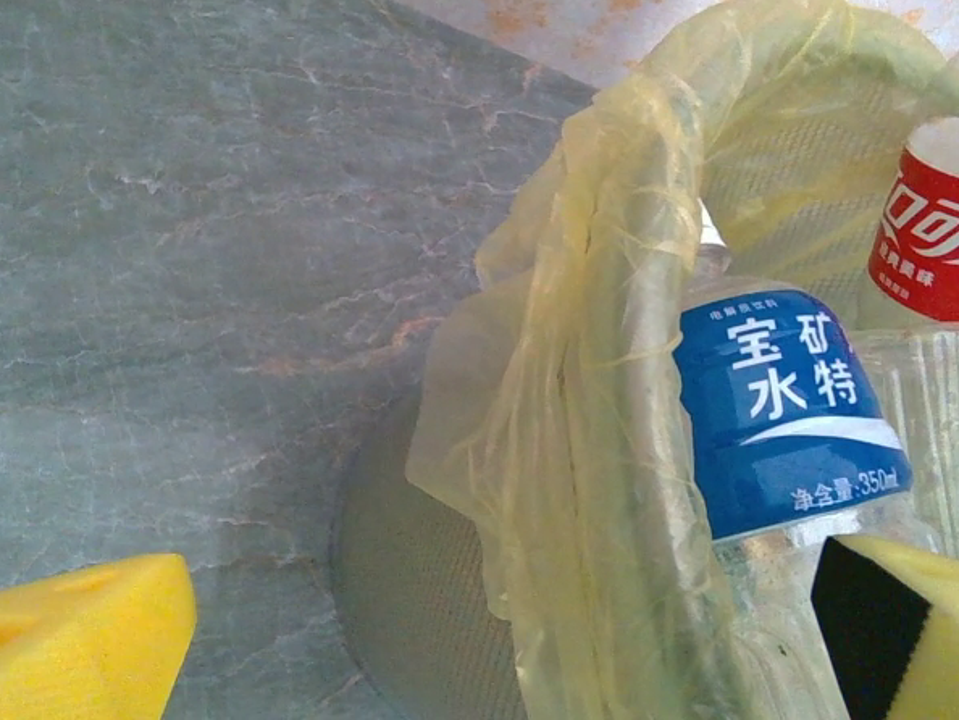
<question>In the end effector frame, what up/down move lines me up with the red-labelled bottle seen at x=953, y=220?</question>
<answer>Moving 22 millimetres up aligns it.</answer>
<question>I need the approach-axis distance from the fingertips to the blue-labelled bottle seen at x=783, y=414.</question>
<answer>Around 36 millimetres forward.</answer>
<question>Please report the distance between the lens and the red-labelled bottle seen at x=953, y=220.</question>
<answer>The depth is 183 millimetres.</answer>
<question>is the gripper right of the red-labelled bottle seen at x=953, y=220</question>
<answer>No.</answer>
<question>From the wrist camera, does the blue-labelled bottle seen at x=783, y=414 show up left or right of the gripper?</question>
<answer>Pretty sure it's right.</answer>
